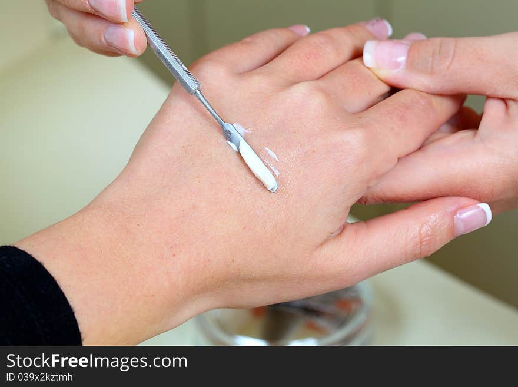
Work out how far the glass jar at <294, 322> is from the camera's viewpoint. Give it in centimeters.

The camera is 43.6 cm from the glass jar at <294, 322>.

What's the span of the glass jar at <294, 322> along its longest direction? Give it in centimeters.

About 7.3 cm.

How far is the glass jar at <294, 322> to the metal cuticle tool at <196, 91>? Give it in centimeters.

I get 12.0 cm.

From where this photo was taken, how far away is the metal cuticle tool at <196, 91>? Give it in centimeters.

36.8 cm from the camera.

